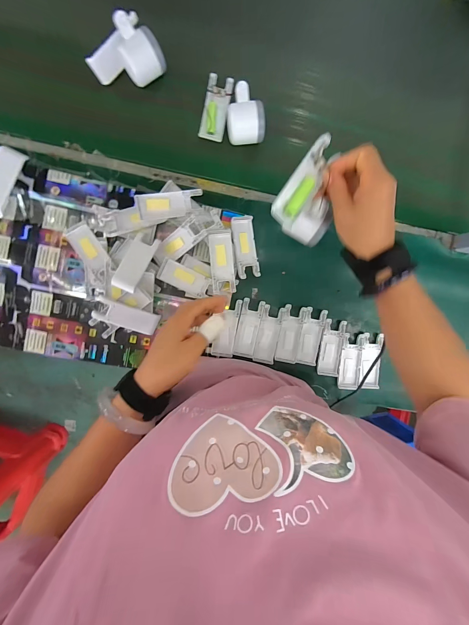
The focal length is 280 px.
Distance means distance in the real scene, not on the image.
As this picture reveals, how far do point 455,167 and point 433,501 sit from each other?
66.1 centimetres

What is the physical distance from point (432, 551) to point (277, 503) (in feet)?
0.296

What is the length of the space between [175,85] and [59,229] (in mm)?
321

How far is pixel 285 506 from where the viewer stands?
17.8cm

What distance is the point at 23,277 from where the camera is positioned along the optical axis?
474 mm

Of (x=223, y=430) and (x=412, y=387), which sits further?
(x=412, y=387)

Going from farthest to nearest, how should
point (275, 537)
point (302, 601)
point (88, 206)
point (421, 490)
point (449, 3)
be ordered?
point (449, 3) → point (88, 206) → point (421, 490) → point (275, 537) → point (302, 601)

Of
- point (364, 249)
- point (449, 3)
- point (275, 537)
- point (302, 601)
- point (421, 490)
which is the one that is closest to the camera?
point (302, 601)

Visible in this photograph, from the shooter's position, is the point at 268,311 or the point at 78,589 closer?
the point at 78,589

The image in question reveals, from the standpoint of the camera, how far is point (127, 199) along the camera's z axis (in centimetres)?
47.4

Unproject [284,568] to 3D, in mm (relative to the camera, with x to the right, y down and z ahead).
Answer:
(28, 142, 154)

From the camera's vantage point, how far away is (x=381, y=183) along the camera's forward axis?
28.3cm

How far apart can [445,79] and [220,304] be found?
2.148 ft

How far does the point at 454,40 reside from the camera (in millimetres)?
522

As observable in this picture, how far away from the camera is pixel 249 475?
0.649ft

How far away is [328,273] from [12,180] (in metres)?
0.559

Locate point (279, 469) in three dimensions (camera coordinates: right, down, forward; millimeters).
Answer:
(32, 111, 195)

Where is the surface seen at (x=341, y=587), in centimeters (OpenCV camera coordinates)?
(5.7, 14.7, 14.8)

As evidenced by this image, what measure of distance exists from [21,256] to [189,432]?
1.488 feet

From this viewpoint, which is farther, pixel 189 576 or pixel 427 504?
pixel 427 504

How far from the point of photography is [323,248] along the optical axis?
51.2 cm

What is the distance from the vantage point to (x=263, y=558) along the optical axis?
0.513 ft

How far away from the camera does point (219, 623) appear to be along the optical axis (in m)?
0.134
